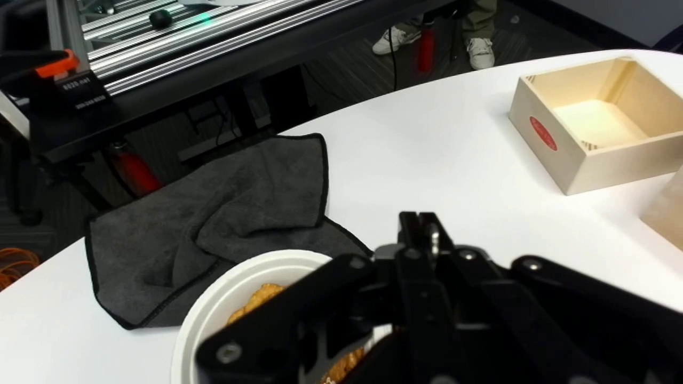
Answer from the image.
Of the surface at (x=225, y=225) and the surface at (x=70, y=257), the surface at (x=225, y=225) is higher.
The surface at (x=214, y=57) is 92 millimetres above the tabletop.
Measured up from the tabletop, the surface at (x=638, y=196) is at 0 millimetres.
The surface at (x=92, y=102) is 98 millimetres above the tabletop.
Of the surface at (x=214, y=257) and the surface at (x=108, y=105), the surface at (x=214, y=257) is lower.
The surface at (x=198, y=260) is 34 millimetres above the tabletop.
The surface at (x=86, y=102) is 99 millimetres above the tabletop.
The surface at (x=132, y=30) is 118 millimetres above the tabletop.
